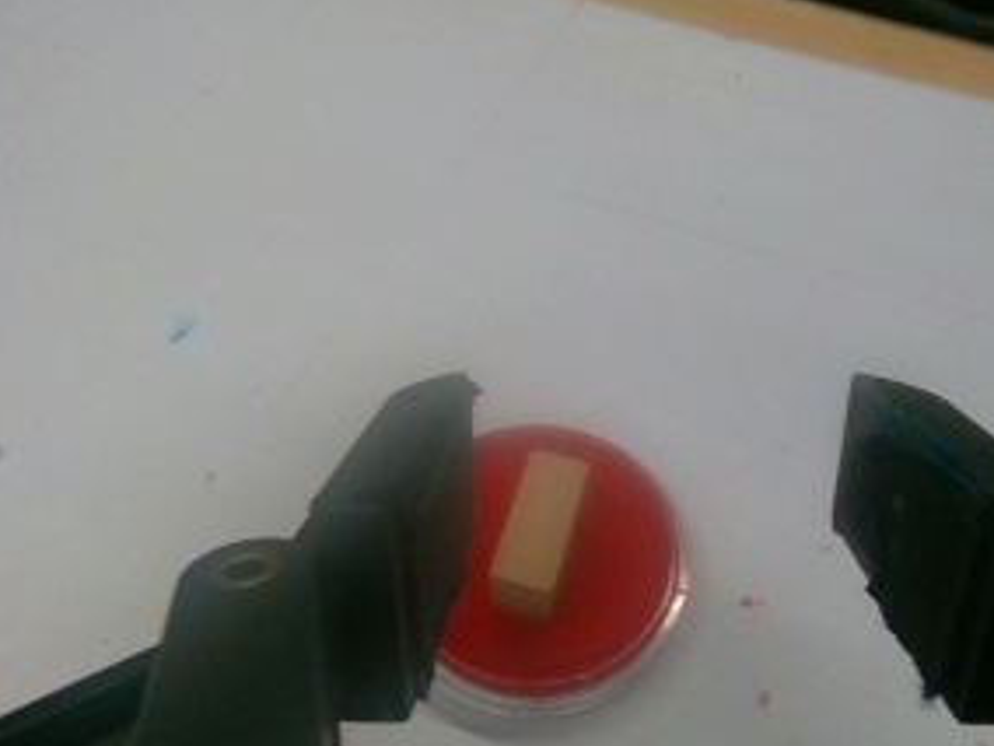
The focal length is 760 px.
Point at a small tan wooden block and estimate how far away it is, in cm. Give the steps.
Position in the image: (530, 565)
Endpoints: (517, 609), (556, 456)
Apparent span = √((556 − 517)² + (609 − 456)²) = 158 px
Real span ≈ 3.8 cm
Depth = focal length × real span ÷ apparent span = 760 × 3.8 ÷ 158 = 18.3 cm
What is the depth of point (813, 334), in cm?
27.4
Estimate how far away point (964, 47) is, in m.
0.434
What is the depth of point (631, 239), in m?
0.295
